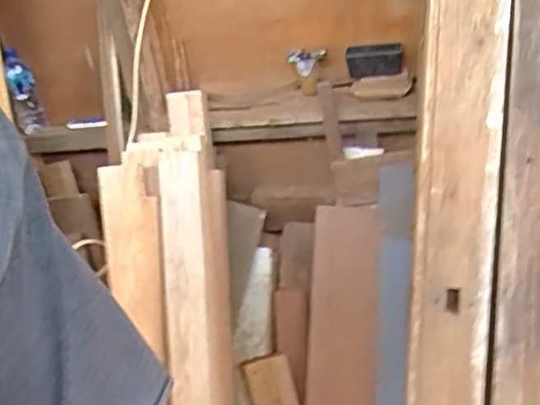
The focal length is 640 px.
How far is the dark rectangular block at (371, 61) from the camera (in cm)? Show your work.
Endpoints: (345, 63), (404, 56)
Actual size ≈ 14.0 cm
Size in pixels = √((404 - 345)² + (63 - 56)²) = 59 px
Distance = focal length · actual size / size in pixels = 640 · 14.0 / 59 = 151.9 cm
